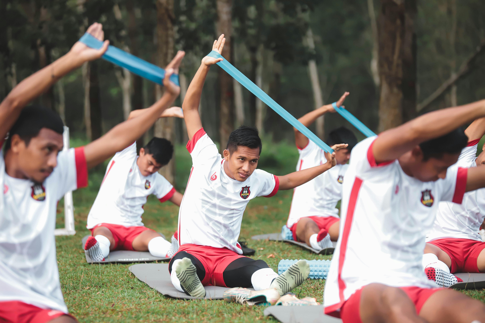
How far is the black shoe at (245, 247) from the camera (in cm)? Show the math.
Opposite edges: (238, 239), (252, 255)
Real size across the line of sight ≈ 29.7 cm
Size in pixels = √((252 − 238)² + (255 − 239)²) = 21 px
Focal length ≈ 450 px
Depth = focal length × real size ÷ size in pixels = 450 × 29.7 ÷ 21 = 636.4 cm
